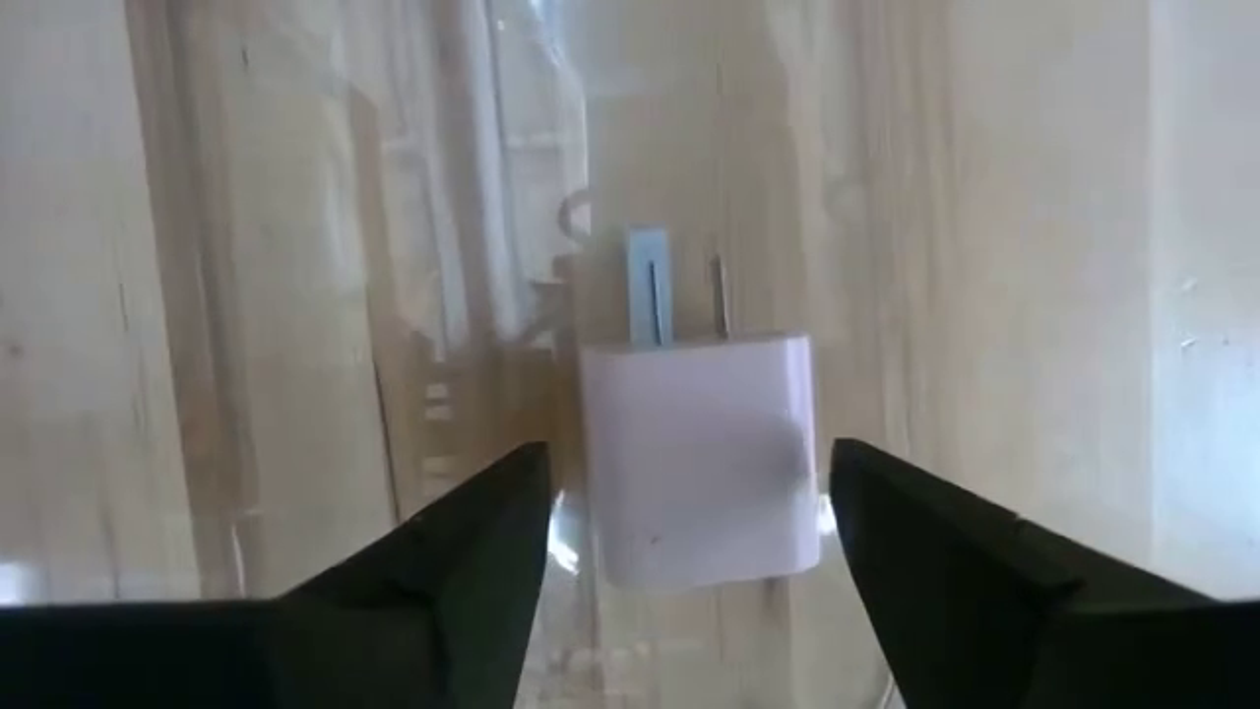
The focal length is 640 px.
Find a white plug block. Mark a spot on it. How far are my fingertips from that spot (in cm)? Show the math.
Where the fingertips would meet: at (703, 463), depth ≈ 10.9 cm
White plug block: at (701, 457), depth ≈ 11.7 cm
Ahead = object depth - fingertip depth = 11.7 - 10.9 = 0.8 cm
Right of the fingertips ≈ 0.0 cm
Down from the fingertips ≈ 0.0 cm
Straight-line distance = √(ahead² + right² + down²) = √(0.8² + 0.0² + 0.0²) = 0.8 cm
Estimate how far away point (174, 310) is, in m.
0.134
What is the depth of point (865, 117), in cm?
14.0
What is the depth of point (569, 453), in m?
0.142
